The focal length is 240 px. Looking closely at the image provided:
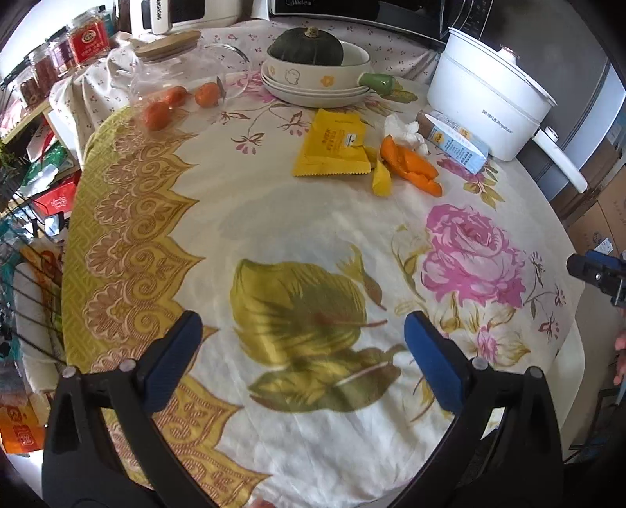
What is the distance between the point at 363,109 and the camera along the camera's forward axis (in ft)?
1.01

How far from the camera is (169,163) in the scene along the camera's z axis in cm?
23.0

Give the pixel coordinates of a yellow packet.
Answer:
(333,147)

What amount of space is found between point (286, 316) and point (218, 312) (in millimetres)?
51

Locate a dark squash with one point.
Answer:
(307, 49)

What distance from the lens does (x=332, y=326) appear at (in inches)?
6.65

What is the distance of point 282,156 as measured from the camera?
0.807 feet

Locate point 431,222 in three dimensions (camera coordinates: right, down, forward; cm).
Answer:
(13.2, -2.4, 22.1)

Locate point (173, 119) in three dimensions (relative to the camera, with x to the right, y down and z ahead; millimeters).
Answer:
(-183, -180, 271)

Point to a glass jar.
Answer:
(172, 74)

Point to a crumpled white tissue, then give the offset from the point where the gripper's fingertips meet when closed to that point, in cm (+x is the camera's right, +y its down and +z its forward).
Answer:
(405, 131), offset (12.1, -16.9, 11.1)

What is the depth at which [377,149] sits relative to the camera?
263mm

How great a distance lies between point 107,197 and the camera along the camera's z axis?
0.20 meters

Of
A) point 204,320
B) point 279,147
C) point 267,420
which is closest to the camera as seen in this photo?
point 267,420

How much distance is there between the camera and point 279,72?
251 mm

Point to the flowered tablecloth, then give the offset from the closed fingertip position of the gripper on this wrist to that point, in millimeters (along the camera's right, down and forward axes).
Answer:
[313, 242], offset (9, -37, 70)

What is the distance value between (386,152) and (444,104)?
0.22 meters

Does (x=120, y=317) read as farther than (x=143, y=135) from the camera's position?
No

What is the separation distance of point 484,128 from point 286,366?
0.41m

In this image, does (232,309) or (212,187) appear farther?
(212,187)

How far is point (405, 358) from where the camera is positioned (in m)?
0.16

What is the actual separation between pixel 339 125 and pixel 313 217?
5.16 inches
